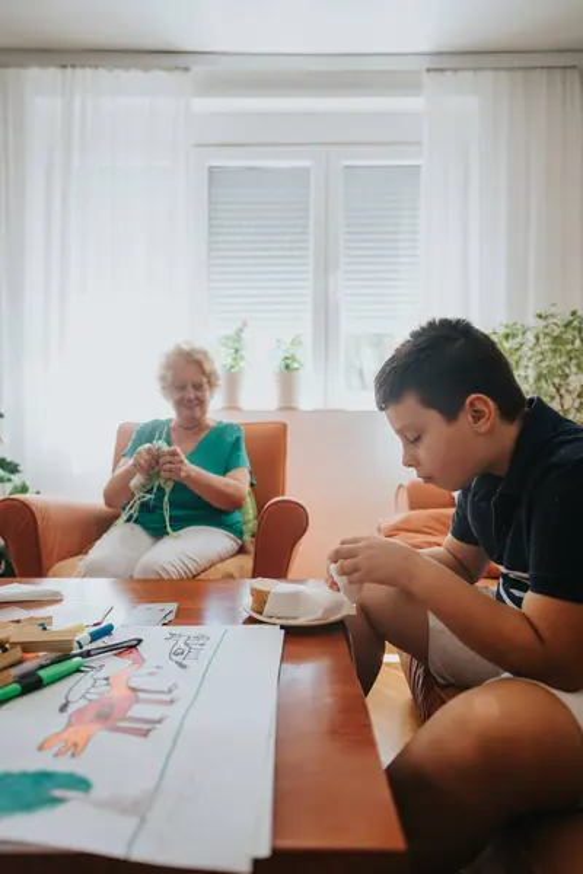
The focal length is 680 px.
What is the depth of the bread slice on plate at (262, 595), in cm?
112.9
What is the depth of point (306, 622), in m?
1.070
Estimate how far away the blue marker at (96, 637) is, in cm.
100.9
